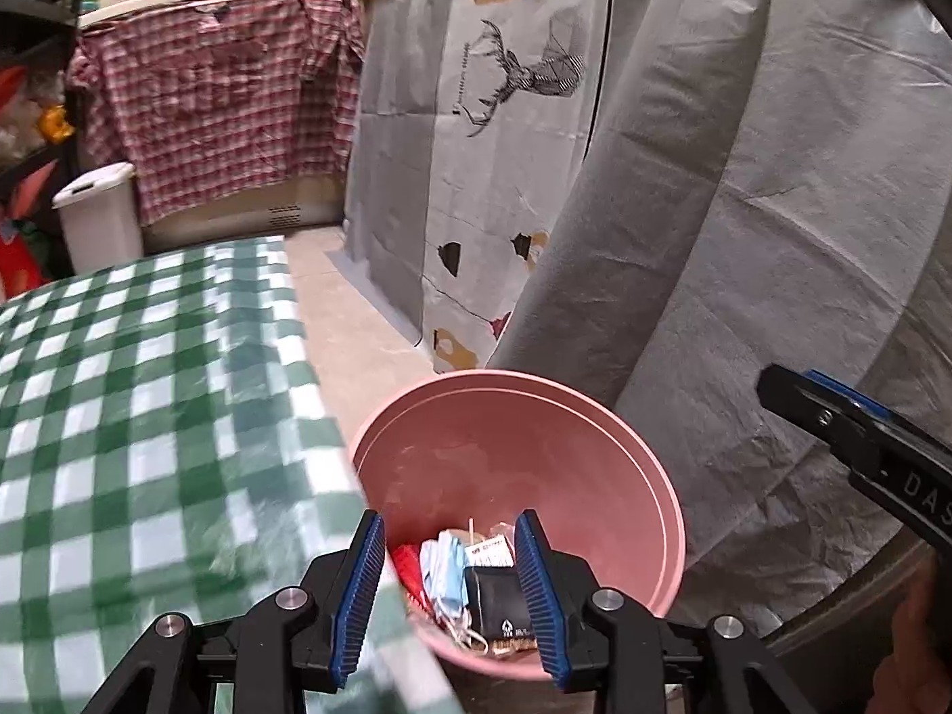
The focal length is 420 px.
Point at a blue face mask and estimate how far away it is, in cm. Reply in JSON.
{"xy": [441, 556], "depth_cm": 38.6}
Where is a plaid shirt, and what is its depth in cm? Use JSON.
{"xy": [219, 98], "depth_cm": 71.8}
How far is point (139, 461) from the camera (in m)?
0.20
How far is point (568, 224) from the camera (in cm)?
35.4
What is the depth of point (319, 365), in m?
0.76
